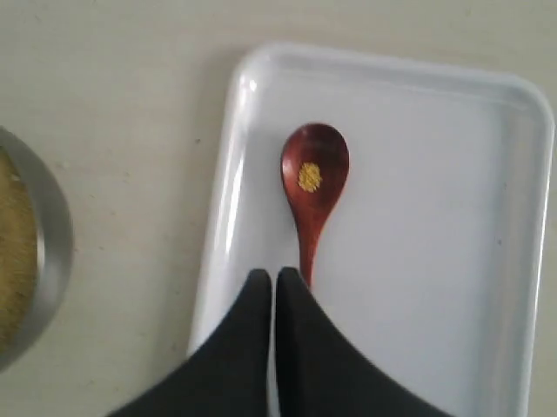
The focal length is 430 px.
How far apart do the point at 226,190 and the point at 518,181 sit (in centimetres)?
18.0

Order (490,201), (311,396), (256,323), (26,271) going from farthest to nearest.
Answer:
(490,201), (26,271), (256,323), (311,396)

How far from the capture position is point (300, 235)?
0.857ft

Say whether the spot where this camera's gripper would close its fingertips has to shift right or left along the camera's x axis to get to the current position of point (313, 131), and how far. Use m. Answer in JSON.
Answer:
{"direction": "right", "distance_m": 0.022}

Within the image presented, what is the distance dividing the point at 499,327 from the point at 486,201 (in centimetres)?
7.6

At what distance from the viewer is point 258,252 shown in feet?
0.883

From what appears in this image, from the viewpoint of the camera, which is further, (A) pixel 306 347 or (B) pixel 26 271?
(B) pixel 26 271

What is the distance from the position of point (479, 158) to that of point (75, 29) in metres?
0.275

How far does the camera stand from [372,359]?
0.853ft

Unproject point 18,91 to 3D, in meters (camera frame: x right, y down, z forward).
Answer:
(-0.171, -0.065, 0.286)

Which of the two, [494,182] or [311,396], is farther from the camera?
[494,182]

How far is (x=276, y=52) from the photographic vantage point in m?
0.272

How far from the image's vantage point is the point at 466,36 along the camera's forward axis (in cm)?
27.5

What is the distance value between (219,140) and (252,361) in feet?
0.700

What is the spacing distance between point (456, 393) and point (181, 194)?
206mm

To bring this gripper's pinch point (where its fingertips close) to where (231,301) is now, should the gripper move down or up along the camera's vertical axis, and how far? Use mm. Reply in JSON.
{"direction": "down", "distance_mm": 38}

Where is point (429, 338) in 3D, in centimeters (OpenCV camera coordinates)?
(9.2, 8.9, 26.0)

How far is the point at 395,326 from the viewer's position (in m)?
0.262

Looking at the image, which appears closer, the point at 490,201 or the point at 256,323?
the point at 256,323

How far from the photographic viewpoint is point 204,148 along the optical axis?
0.910 ft

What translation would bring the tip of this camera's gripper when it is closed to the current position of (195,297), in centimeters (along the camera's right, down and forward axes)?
(-5.1, 3.5, 14.8)

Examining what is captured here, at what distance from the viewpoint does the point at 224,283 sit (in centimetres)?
26.7

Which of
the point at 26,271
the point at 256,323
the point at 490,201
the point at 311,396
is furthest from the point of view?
the point at 490,201

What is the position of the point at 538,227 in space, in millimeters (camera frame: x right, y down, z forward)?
(155, 22, 258)

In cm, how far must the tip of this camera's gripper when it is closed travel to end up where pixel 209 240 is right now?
15.3

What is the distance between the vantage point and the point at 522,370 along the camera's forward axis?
0.252 metres

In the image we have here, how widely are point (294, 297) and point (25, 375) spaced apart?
0.253 meters
